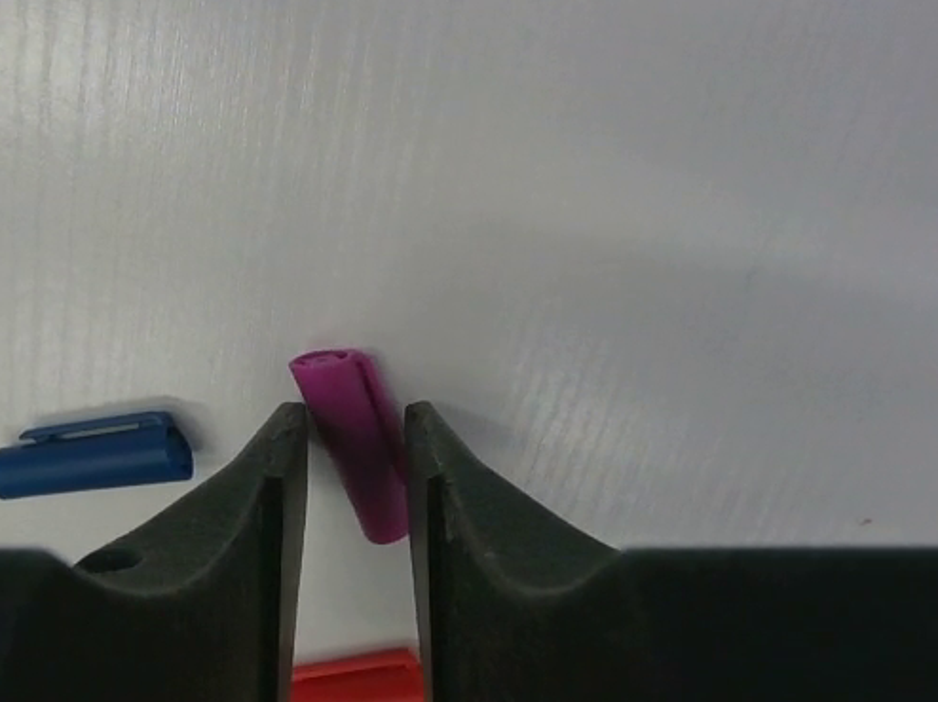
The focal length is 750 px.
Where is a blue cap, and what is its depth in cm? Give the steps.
Pixel: (133, 450)
Opposite edges: (83, 421), (91, 489)
Size in pixels = sqrt((91 - 83)^2 + (489 - 421)^2) = 68 px
Physical size ≈ 1.4 cm
Depth = focal length * physical size / size in pixels = 750 * 1.4 / 68 = 15.4 cm
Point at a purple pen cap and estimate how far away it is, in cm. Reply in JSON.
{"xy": [340, 386], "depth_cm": 14.1}
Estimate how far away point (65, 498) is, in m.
0.161
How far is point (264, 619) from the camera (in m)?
0.083
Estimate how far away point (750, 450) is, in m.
0.148
